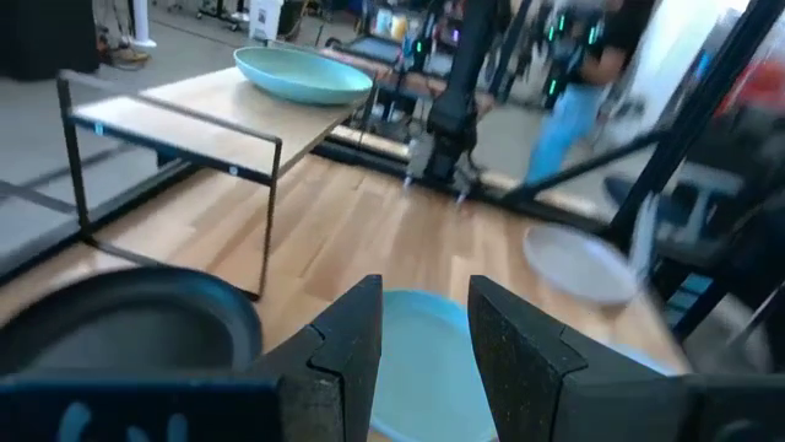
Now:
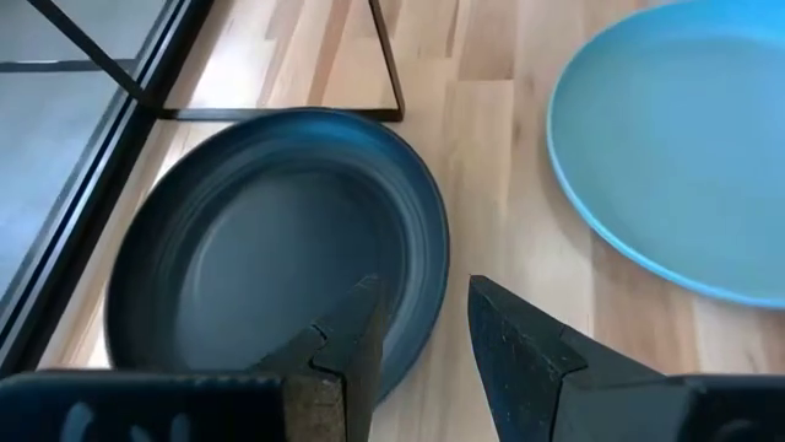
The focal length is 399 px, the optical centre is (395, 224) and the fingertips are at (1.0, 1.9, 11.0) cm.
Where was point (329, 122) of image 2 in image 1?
[213, 285]
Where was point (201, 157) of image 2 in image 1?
[112, 276]
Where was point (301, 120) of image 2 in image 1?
[194, 278]
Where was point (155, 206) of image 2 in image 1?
[58, 297]
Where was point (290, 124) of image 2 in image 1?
[184, 278]
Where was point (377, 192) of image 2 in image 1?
[223, 336]
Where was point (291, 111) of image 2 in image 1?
[190, 270]
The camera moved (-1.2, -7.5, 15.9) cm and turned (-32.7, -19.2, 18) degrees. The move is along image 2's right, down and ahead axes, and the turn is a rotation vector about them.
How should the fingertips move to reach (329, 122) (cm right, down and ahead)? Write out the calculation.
Same point in image 1: (213, 285)
Lens distortion: small, but there's too little parallax to triangulate reliably
Estimated depth ≈ 24.6 cm
Right of the camera = (x - centre x) × depth / focal length = (329 - 395) × 24.6 / 399 = -4.1 cm
Down from the camera = (y - centre y) × depth / focal length = (122 - 224) × 24.6 / 399 = -6.3 cm
From the fingertips = (right, down, depth) - fingertips = (-4.1, -6.3, 24.6) - (1.0, 1.9, 11.0) = (-5.1, -8.2, 13.6) cm
Is that point where the fingertips would close? no
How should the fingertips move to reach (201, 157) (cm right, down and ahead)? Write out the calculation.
Same point in image 1: (112, 276)
Lens distortion: small
Without the rotation = (112, 276) rotated by (32.7, 19.2, -18) degrees = (265, 108)
Parallax in x = 265 - 201 = 64 px
Pixels from centre = 265 - 395 = -130 px
Depth = (focal length × move right - pixels from centre × move ahead) / parallax = (399 × (-1.2) - (-130) × 15.9) / 64 = (-478.8 - (-2067)) / 64 = 1588.2 / 64 = 24.8 cm
Right of the camera = (x - centre x) × depth / focal length = (201 - 395) × 24.8 / 399 = -12.1 cm
Down from the camera = (y - centre y) × depth / focal length = (157 - 224) × 24.8 / 399 = -4.2 cm
From the fingertips = (right, down, depth) - fingertips = (-12.1, -4.2, 24.8) - (1.0, 1.9, 11.0) = (-13.1, -6.1, 13.8) cm
Is that point where the fingertips would close? no
